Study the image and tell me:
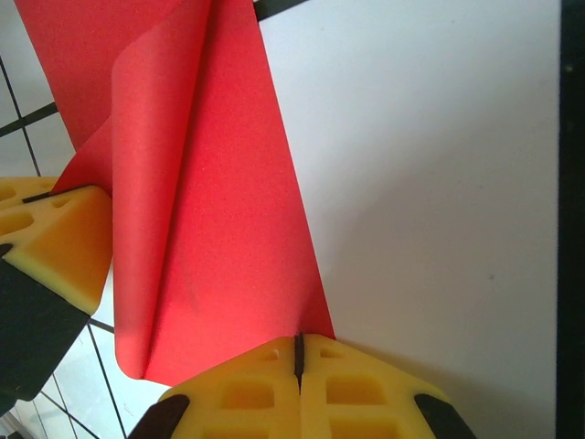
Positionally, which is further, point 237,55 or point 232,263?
point 232,263

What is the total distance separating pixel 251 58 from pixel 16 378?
0.376ft

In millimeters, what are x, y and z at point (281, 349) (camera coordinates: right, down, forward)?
(-2, 29, 82)

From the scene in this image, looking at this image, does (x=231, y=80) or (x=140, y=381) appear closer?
(x=231, y=80)

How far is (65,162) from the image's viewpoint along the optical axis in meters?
0.148

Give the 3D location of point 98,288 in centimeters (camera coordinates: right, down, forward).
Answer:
(-6.4, 2.1, 11.8)

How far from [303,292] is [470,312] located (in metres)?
0.038

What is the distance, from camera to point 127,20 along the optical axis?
3.89 inches

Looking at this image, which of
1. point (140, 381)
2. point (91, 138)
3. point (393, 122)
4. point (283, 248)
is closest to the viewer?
point (393, 122)

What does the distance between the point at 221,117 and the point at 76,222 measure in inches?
2.45

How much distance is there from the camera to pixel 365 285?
0.254ft

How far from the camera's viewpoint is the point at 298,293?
0.090 meters

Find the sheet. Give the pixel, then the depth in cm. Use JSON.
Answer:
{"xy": [228, 229], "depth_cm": 9.7}

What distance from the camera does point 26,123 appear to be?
161 millimetres

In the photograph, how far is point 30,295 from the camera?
0.101 m

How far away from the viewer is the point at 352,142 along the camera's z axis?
0.229ft

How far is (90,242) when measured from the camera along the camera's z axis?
0.384 feet

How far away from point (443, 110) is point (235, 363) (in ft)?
0.204
